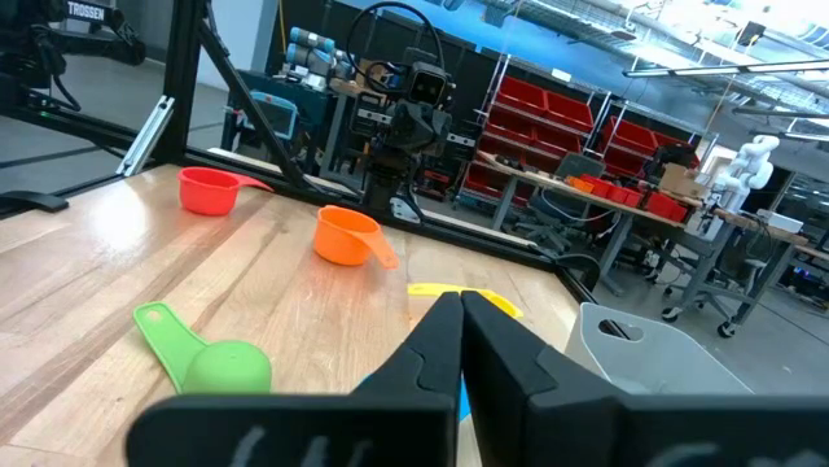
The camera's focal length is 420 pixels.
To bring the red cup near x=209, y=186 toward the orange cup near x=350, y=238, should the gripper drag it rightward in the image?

Yes.

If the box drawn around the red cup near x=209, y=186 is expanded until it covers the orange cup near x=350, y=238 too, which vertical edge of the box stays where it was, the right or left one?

Left.

